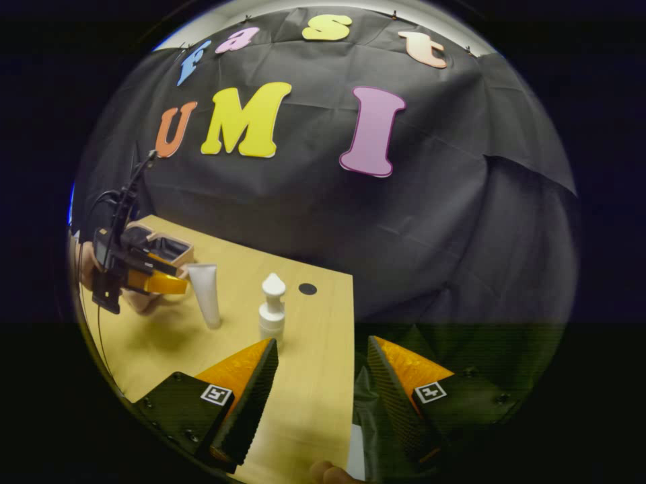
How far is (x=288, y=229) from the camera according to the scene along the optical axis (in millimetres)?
772

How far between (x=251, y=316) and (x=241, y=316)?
2.6cm

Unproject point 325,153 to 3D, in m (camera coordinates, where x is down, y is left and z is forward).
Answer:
(-0.317, -0.009, 0.648)

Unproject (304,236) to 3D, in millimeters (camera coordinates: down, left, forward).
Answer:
(-25, 64, 780)

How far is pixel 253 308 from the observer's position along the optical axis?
0.531 metres

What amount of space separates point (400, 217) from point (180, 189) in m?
0.846

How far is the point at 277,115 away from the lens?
2.000 ft

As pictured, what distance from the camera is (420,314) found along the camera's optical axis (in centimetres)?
90.3

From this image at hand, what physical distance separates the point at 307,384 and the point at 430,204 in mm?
719

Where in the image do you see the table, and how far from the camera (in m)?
[309, 376], 0.370 m

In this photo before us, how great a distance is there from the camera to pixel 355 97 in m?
0.567

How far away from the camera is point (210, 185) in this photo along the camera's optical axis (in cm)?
71.9

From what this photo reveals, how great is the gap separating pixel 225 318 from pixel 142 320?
225 millimetres

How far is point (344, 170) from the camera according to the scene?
669mm

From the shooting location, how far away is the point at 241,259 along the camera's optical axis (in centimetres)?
72.9

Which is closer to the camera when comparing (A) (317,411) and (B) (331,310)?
(A) (317,411)

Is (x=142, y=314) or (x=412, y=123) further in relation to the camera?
(x=412, y=123)
